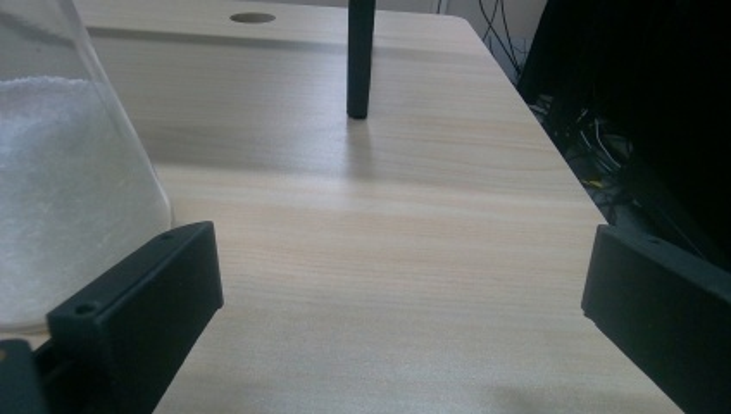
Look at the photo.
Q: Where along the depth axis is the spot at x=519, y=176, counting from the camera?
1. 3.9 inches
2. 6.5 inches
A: 2.
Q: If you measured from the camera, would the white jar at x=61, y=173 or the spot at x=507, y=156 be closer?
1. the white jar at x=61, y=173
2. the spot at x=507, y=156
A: 1.
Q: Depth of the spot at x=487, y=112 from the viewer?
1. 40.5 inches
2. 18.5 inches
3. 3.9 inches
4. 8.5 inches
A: 4.
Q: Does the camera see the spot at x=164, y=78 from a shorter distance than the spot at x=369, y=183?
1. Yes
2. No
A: 2.
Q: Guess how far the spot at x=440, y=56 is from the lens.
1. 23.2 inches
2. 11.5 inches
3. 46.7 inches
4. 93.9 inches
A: 2.
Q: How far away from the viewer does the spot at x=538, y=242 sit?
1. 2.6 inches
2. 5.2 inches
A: 2.
